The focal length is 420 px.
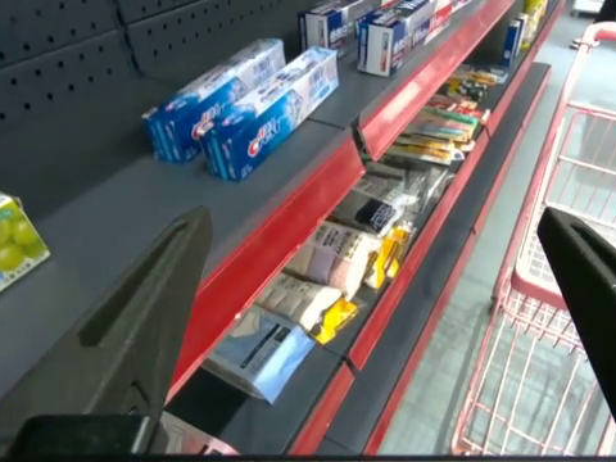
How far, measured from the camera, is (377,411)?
3.339ft

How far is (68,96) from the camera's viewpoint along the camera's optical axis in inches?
20.31

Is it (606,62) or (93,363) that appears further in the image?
(606,62)

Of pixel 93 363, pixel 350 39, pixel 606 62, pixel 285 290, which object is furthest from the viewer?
pixel 606 62

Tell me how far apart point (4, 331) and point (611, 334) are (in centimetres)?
31.0

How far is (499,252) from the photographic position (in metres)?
1.493

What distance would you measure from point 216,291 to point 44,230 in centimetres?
15.6

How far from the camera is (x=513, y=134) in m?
1.804

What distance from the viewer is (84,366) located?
0.081 metres

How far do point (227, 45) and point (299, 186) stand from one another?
0.395 metres

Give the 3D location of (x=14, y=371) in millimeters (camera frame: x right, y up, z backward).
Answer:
(-160, -77, -246)

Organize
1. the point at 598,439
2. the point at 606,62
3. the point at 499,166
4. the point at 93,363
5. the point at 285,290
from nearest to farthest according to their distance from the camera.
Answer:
the point at 93,363 < the point at 285,290 < the point at 598,439 < the point at 499,166 < the point at 606,62

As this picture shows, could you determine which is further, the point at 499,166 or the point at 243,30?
the point at 499,166

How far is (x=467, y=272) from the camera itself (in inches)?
56.63

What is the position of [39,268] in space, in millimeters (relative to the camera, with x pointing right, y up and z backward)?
(-186, -27, -312)

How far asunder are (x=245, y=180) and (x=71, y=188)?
156 mm

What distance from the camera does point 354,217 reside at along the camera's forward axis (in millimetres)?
818

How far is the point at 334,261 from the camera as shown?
0.780 m

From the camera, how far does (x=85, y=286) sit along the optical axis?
0.951 ft

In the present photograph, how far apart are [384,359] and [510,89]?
3.255 feet

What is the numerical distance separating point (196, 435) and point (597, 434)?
106.0cm

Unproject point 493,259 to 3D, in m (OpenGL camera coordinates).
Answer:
(0.671, -0.106, -1.467)

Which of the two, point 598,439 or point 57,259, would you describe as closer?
point 57,259
